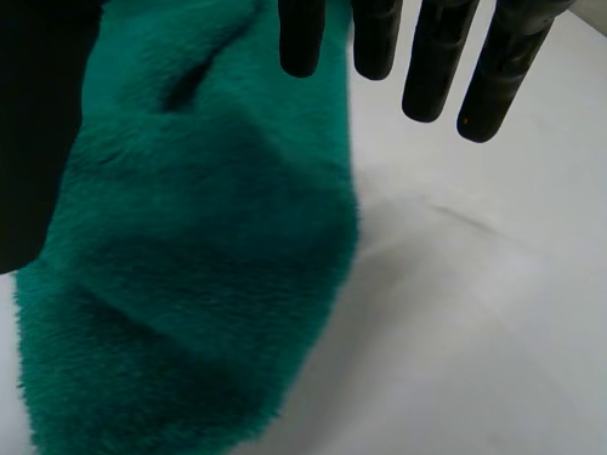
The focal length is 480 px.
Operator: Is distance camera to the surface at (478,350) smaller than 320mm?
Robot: yes
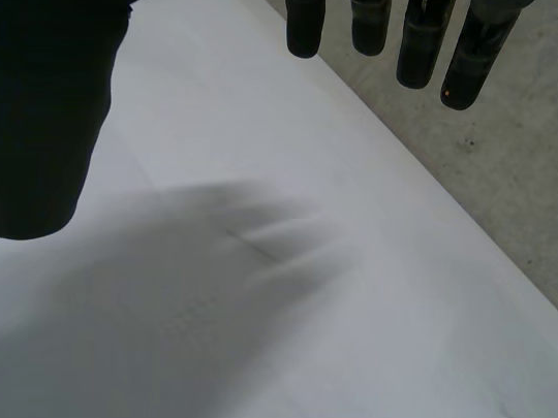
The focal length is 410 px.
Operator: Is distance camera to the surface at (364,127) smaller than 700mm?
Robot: yes
